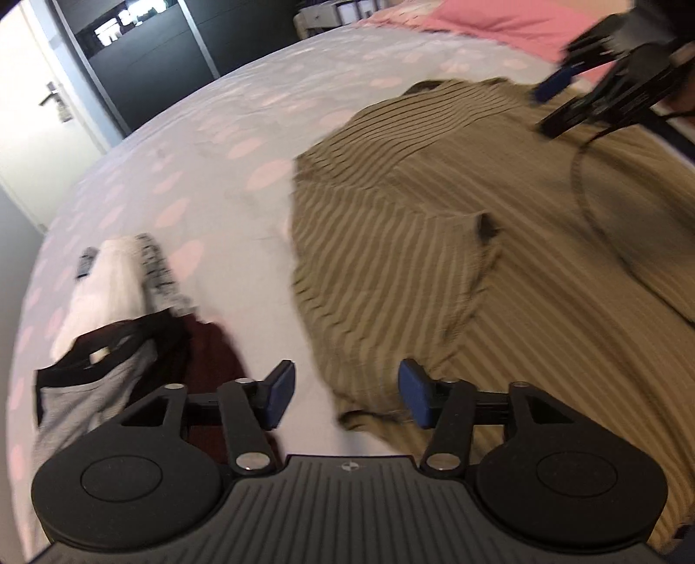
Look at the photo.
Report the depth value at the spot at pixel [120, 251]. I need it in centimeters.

Measured from the camera, the spot at pixel [120, 251] is 29.0 centimeters away.

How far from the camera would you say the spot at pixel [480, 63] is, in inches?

The range from the camera to the spot at pixel [480, 63] is 22.6 inches.

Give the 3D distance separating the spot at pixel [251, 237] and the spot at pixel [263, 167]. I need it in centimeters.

Measured in 3D, the distance from the spot at pixel [251, 237] to the spot at pixel [263, 167] is 16.5 centimeters.

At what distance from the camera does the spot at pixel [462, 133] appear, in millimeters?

The spot at pixel [462, 133] is at a depth of 371 millimeters.

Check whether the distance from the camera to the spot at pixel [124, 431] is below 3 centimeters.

nope

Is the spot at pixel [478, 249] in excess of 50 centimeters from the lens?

nope

